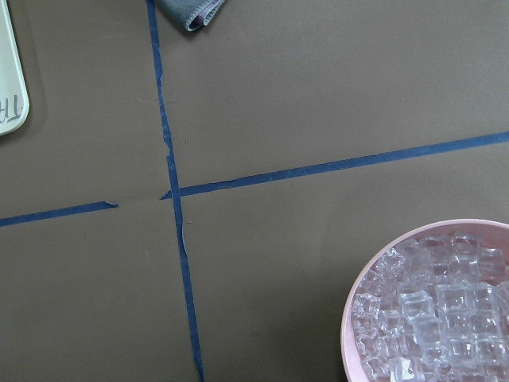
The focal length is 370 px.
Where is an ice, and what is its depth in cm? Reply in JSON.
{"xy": [406, 369], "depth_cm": 34.0}
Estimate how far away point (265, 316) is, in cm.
41.4
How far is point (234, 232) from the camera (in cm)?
42.3
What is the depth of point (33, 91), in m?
0.471
